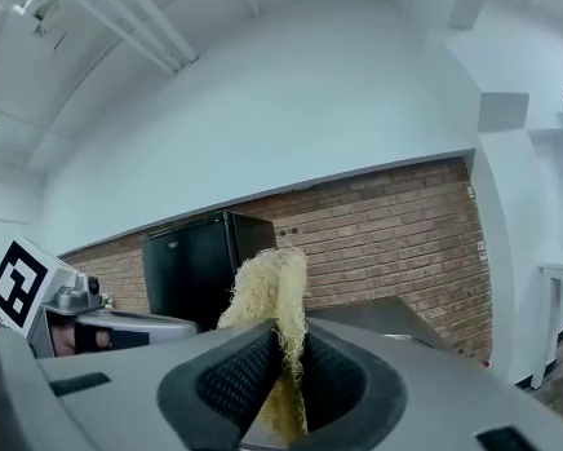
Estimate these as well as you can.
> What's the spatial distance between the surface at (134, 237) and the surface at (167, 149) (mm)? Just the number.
776
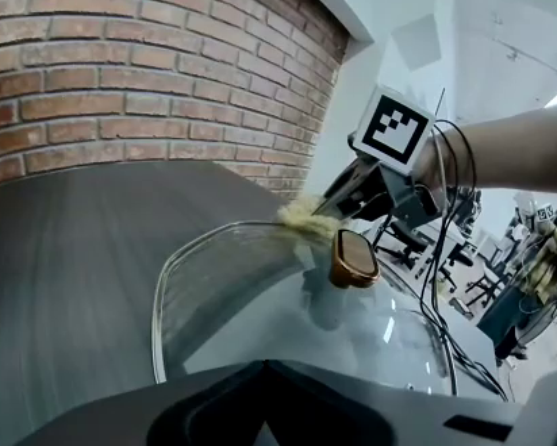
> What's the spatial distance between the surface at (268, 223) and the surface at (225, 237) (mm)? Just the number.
76
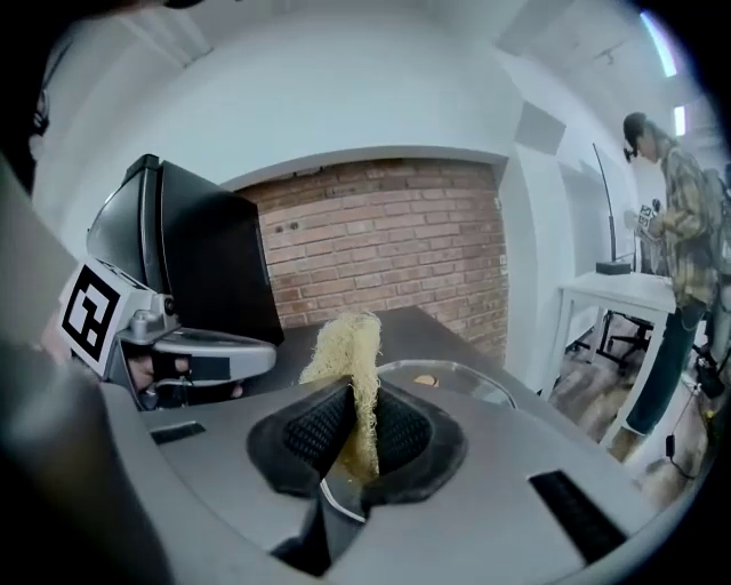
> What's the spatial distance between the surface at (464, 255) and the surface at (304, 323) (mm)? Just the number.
842
